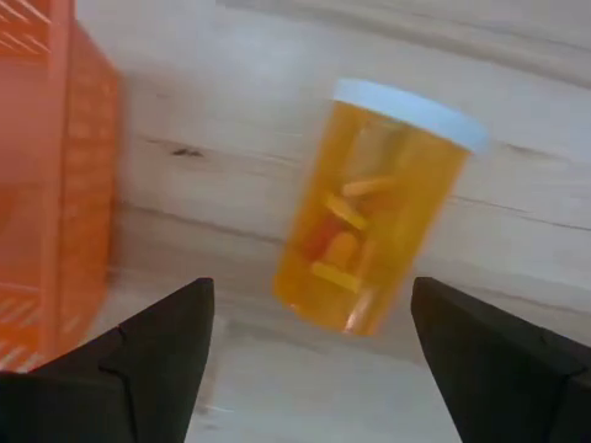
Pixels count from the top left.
**How far must the jaws travel forward to reach the level of the small pill bottle in m?**
0.03m

**Do I correct left or right to get aligned with the small pill bottle?**
right

